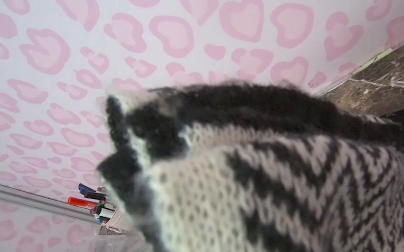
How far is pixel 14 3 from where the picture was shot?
462 millimetres

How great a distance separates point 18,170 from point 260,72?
76.3cm

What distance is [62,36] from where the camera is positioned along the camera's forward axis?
48.8 cm

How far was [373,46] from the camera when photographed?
395 mm

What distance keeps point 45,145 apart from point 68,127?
112mm

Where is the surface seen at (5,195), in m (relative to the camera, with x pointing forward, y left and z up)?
(0.906, 0.585, -0.206)

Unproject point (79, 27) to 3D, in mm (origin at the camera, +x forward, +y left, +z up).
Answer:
(472, 188, 145)

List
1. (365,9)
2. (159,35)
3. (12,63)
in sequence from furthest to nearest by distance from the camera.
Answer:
(12,63), (159,35), (365,9)

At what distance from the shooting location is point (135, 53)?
1.607 ft

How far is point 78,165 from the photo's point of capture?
78.5cm

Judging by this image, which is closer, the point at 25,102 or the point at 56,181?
the point at 25,102

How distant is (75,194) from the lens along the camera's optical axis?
93.2cm

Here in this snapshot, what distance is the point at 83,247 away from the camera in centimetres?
97.2

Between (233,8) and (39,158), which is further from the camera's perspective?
(39,158)

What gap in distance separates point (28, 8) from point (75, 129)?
27.3 cm

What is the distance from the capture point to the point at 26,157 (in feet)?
2.574

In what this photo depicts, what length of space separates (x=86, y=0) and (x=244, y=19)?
0.774 feet

